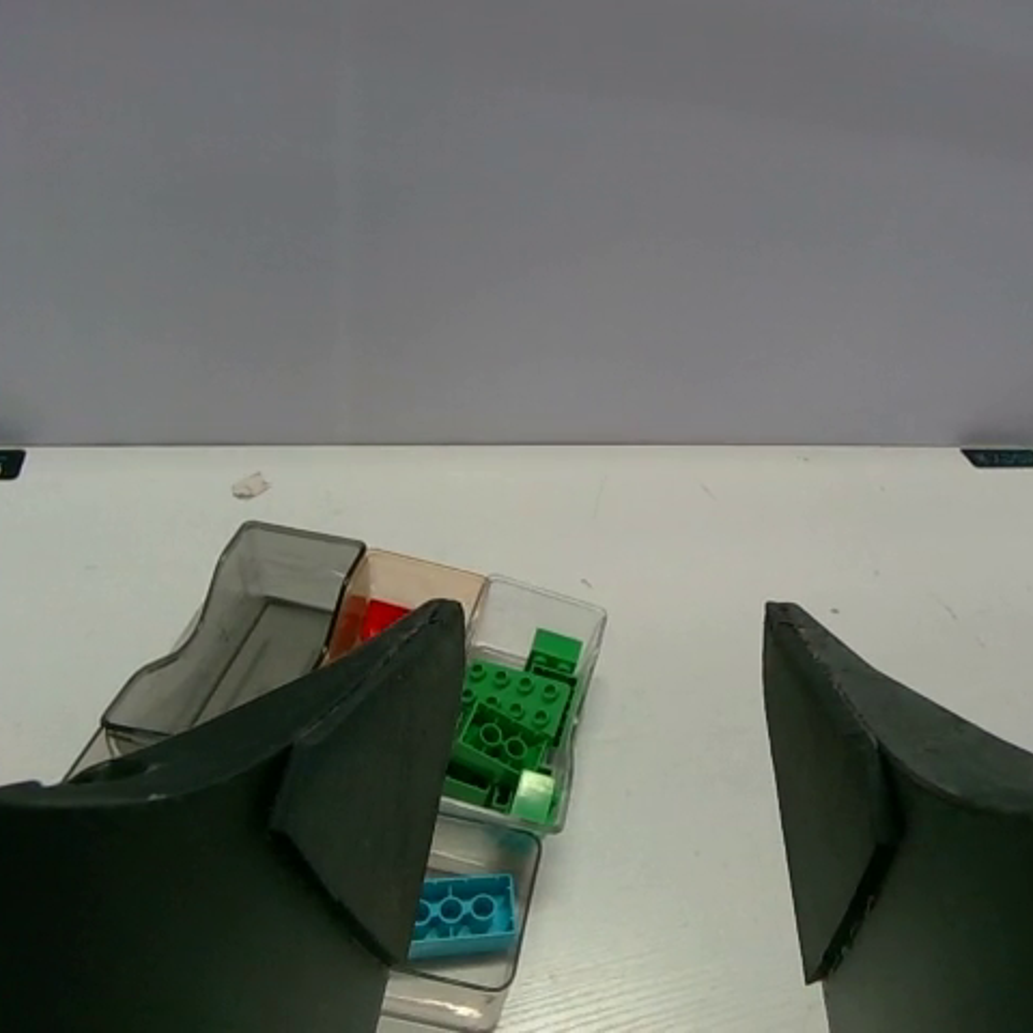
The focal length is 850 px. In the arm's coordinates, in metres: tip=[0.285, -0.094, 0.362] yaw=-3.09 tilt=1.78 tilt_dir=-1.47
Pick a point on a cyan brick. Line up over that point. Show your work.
Cyan brick: at (468, 915)
Where the gripper would land: below the image
Error right in the image: about -0.007 m
Error up in the image: about 0.102 m
Image right, in the arm's axes = (cos(yaw), sin(yaw)) = (cos(-3.09), sin(-3.09)) = (-0.999, -0.052)
Image up, in the arm's axes = (-sin(yaw), cos(yaw)) = (0.052, -0.999)
Move = error right * image right + error up * image up = -0.007 * (-0.999, -0.052) + 0.102 * (0.052, -0.999) = (0.012, -0.102) m
New position = tip + move = (0.285, -0.094) + (0.012, -0.102) = (0.297, -0.196) m
Distance to move = sqrt(0.012^2 + (-0.102)^2) = 0.103 m
Lined up before moving (within 0.02 m)? 0.103 >= 0.02, so no
